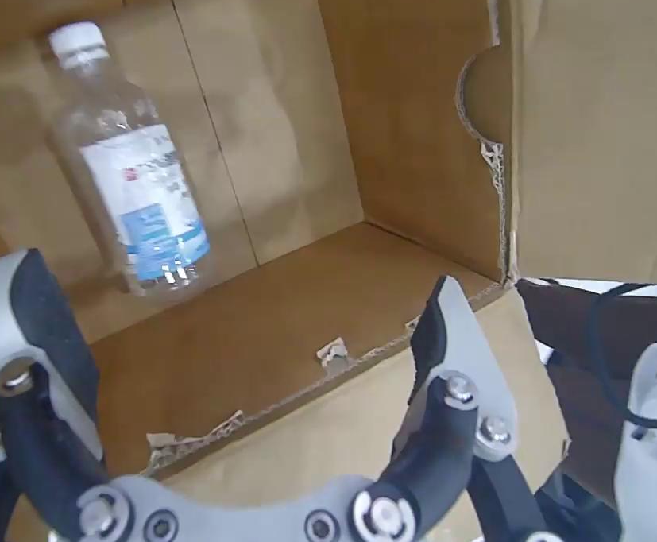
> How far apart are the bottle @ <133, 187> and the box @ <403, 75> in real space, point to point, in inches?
Looks like 7.5 inches.
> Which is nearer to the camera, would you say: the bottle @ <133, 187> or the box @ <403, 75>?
I'd say the bottle.
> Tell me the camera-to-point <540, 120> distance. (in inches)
Its depth is about 8.3 inches.
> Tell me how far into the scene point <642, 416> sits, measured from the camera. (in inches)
14.4 inches, roughly.
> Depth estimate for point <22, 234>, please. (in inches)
9.4 inches from the camera.
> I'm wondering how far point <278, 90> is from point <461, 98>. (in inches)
That's roughly 5.6 inches.
